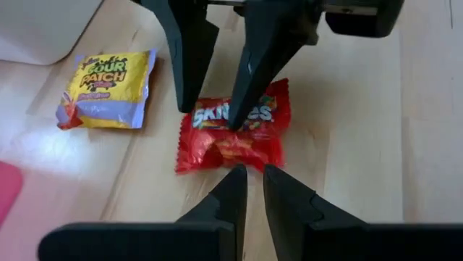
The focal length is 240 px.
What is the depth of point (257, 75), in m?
0.14
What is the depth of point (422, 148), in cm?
14.4
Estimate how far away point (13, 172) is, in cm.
18.5
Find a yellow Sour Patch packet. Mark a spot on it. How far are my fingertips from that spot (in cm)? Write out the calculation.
Where the fingertips would meet: pixel (255, 173), depth: about 11.0 cm
Yellow Sour Patch packet: pixel (108, 88), depth: about 18.5 cm
Forward = object depth - fingertip depth = 18.5 - 11.0 = 7.5 cm
Right of the fingertips: about -10.9 cm
Down from the fingertips: about -5.4 cm
Total distance = sqrt(forward^2 + right^2 + down^2) = sqrt(7.5^2 + (-10.9)^2 + (-5.4)^2) = 14.3 cm
